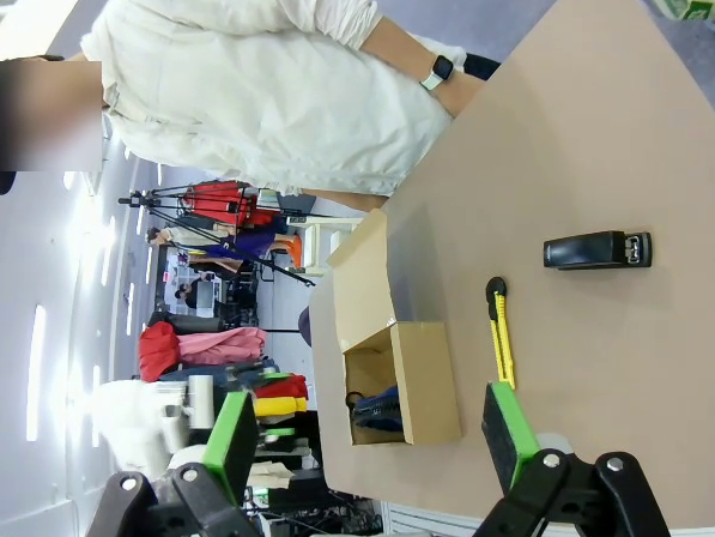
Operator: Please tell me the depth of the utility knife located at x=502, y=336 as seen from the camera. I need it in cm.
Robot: 52.5 centimetres
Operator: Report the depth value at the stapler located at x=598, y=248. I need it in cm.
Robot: 34.6 centimetres
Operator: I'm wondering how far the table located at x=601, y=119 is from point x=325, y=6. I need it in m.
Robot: 0.439 metres
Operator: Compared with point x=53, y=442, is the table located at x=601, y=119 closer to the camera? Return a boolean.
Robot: true
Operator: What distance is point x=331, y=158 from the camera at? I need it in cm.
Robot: 78.2 centimetres
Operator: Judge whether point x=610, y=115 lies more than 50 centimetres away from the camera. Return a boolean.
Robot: false
